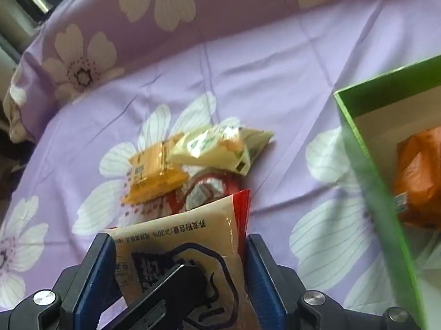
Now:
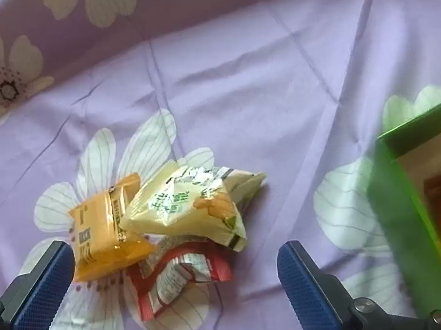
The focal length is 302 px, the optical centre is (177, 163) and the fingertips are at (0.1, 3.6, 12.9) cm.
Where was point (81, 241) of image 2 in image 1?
[136, 172]
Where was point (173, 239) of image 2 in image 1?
[202, 171]
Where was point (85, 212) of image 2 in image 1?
[142, 156]
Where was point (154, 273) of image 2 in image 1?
[185, 196]
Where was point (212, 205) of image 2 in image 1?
[229, 143]
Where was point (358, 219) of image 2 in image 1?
[336, 163]
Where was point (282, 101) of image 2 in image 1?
[295, 87]
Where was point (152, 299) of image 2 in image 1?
[182, 212]
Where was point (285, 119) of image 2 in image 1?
[294, 98]
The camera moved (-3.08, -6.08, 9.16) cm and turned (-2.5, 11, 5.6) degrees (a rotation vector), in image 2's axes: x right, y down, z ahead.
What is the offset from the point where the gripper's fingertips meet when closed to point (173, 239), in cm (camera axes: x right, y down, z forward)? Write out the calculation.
Same point in image 1: (202, 171)
Lens distortion: small
Corrected for the turn = (202, 171) rotated by (2.5, -11, -5.6) degrees = (144, 158)
Disparity in y = 158 - 239 = -81 px
Pixels from centre = 158 - 163 = -5 px
Depth = (focal length · move down - pixels from centre · move ahead) / disparity = (302 · (-6.08) - (-5) · 9.16) / (-81) = (-1836.16 - (-45.8)) / (-81) = -1790.36 / (-81) = 22.1 cm
Right of the camera = (x - centre x) · depth / focal length = (173 - 177) · 22.1 / 302 = -0.3 cm
Down from the camera = (y - centre y) · depth / focal length = (239 - 163) · 22.1 / 302 = 5.6 cm
Offset = (right, down, depth) - fingertips = (-0.3, 5.6, 22.1) - (0.1, 3.6, 12.9) = (-0.4, 2.0, 9.2) cm
If I closed now, would that point be between the fingertips? no
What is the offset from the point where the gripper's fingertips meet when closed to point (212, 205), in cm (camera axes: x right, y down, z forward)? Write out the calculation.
Same point in image 1: (229, 143)
Lens distortion: small
Corrected for the turn = (229, 143) rotated by (2.5, -11, -5.6) degrees = (168, 128)
Disparity in y = 128 - 205 = -77 px
Pixels from centre = 128 - 163 = -35 px
Depth = (focal length · move down - pixels from centre · move ahead) / disparity = (302 · (-6.08) - (-35) · 9.16) / (-77) = (-1836.16 - (-320.6)) / (-77) = -1515.56 / (-77) = 19.7 cm
Right of the camera = (x - centre x) · depth / focal length = (212 - 177) · 19.7 / 302 = 2.3 cm
Down from the camera = (y - centre y) · depth / focal length = (205 - 163) · 19.7 / 302 = 2.7 cm
Offset = (right, down, depth) - fingertips = (2.3, 2.7, 19.7) - (0.1, 3.6, 12.9) = (2.2, -0.9, 6.8) cm
If I closed now, would that point be between the fingertips? no
